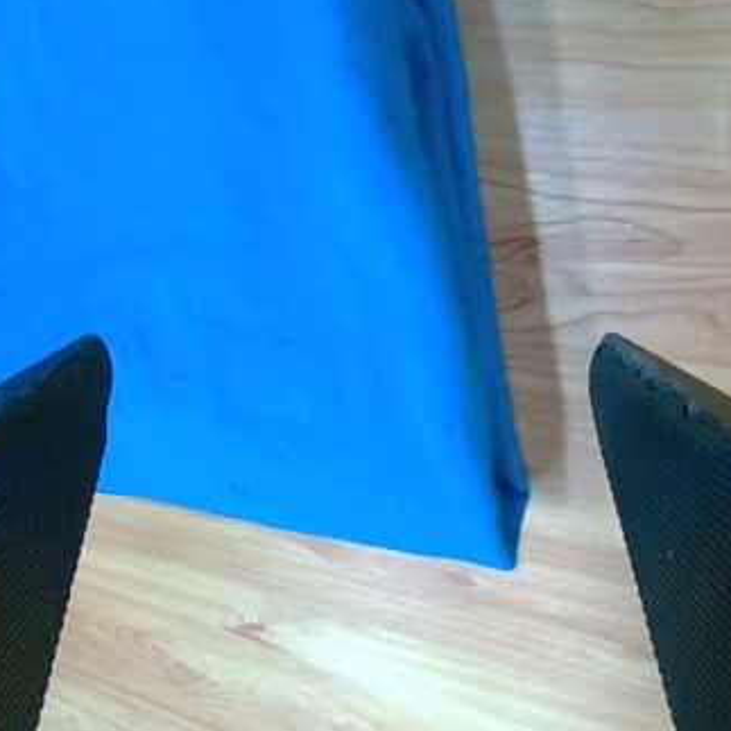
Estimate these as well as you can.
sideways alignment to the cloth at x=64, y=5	68 millimeters to the left
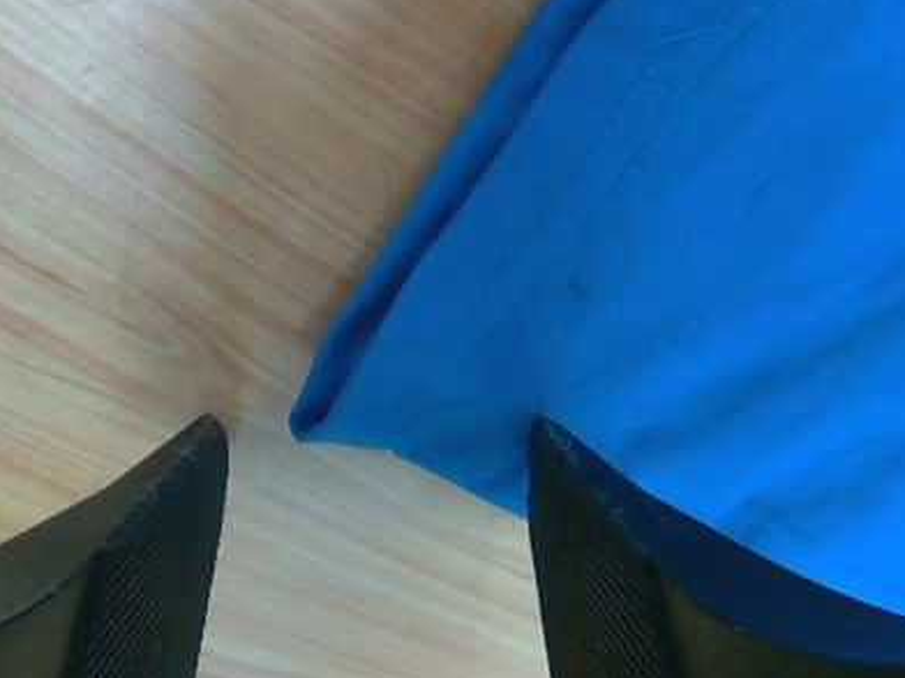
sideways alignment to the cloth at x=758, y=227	56 millimeters to the right
